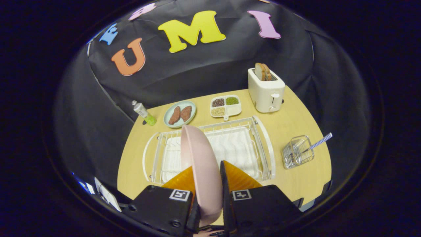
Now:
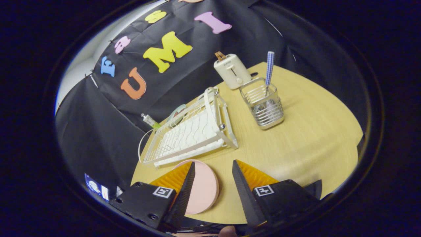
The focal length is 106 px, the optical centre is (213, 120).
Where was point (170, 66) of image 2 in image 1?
[186, 48]
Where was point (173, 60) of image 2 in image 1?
[193, 43]
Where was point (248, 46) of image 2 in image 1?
[280, 62]
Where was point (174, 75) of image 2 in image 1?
[187, 60]
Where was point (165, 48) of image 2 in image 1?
[193, 27]
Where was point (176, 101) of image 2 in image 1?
[175, 89]
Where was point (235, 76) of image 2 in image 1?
[270, 103]
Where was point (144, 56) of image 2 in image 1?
[159, 27]
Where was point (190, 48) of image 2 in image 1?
[223, 38]
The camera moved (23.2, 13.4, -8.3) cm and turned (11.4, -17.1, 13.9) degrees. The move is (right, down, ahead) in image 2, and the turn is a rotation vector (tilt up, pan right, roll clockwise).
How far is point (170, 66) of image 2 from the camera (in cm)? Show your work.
Same point in image 1: (186, 48)
Lens distortion: too large to triangulate
Depth by eye ≈ 64.8 cm
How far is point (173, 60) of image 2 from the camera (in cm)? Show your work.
Same point in image 1: (193, 43)
Lens distortion: too large to triangulate
Depth by eye ≈ 61.9 cm
